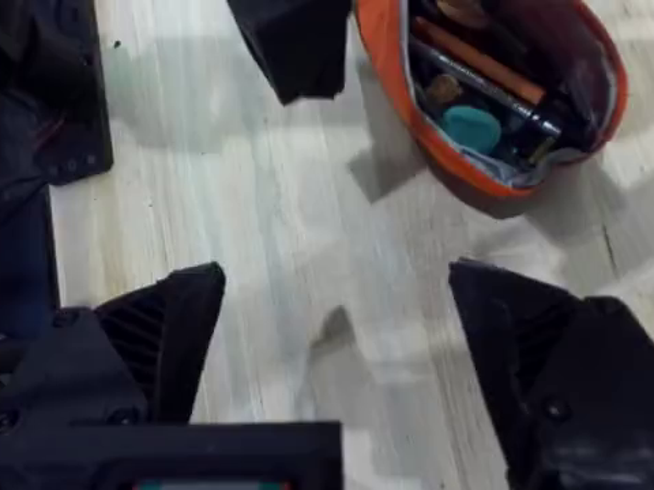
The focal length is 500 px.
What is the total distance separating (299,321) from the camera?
0.393 metres

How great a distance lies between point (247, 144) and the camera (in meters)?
0.422

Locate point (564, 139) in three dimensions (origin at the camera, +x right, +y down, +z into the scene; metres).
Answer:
(0.157, -0.070, 0.325)

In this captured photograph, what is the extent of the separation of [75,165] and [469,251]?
13.76 inches

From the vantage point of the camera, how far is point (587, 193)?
350 mm

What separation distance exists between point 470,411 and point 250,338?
176mm

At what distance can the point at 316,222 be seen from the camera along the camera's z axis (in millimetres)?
399

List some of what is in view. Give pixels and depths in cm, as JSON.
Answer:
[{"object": "bag", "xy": [384, 82], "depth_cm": 32.0}]

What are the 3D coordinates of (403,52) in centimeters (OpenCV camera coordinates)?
(4.6, -11.6, 29.8)

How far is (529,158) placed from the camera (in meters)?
0.344

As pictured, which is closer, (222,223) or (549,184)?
(549,184)

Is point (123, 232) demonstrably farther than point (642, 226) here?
Yes

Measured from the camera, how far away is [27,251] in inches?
59.03

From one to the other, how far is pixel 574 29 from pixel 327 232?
214 millimetres

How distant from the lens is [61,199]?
18.26 inches

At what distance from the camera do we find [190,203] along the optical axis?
1.410 feet

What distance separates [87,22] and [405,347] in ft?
1.357

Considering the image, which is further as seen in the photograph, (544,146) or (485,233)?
(485,233)
